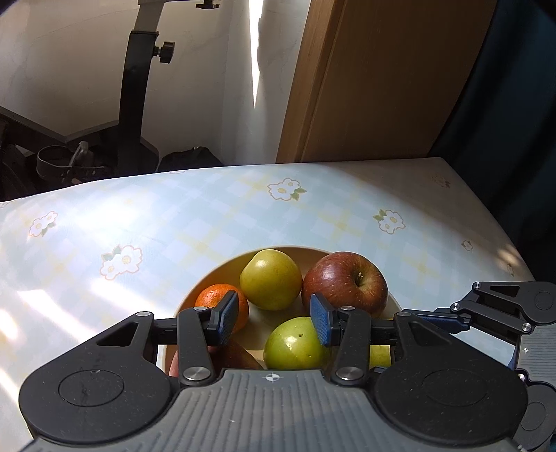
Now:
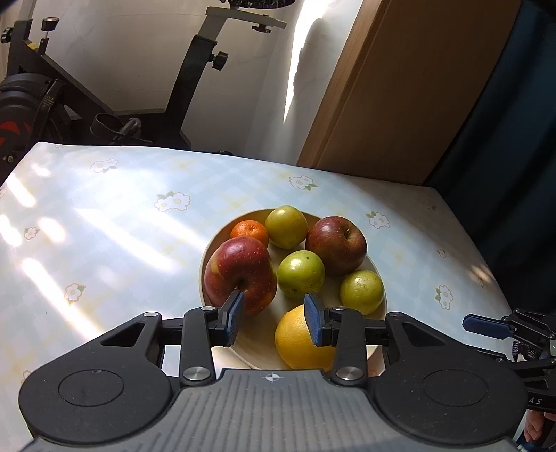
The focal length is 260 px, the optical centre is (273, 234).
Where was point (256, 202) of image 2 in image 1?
[228, 237]
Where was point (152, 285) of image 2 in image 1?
hidden
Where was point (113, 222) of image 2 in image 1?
[59, 305]
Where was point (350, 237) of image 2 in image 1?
[363, 283]
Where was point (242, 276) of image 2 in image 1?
hidden
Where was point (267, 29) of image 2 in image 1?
[214, 4]
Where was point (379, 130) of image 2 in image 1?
[373, 101]
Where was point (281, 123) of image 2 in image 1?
[252, 108]
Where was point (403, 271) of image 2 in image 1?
[429, 287]
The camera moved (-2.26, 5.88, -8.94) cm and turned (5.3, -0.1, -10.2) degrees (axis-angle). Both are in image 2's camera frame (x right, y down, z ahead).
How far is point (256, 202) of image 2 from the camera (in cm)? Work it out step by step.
In image 1: (228, 237)
Lens distortion: small
Corrected for the turn = (228, 237) rotated by (-5.3, 0.1, 10.2) degrees = (226, 253)
Parallax in y = 253 - 202 = 51 px
Pixels from centre = 253 - 234 = 19 px
Depth = (focal length * move down - pixels from centre * move ahead) / parallax = (260 * 5.88 - 19 * (-8.94)) / 51 = (1528.8 - (-169.86)) / 51 = 1698.66 / 51 = 33.3 cm
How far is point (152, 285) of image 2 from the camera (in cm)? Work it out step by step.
In image 1: hidden, so can't triangulate
Depth ≈ 22.5 cm
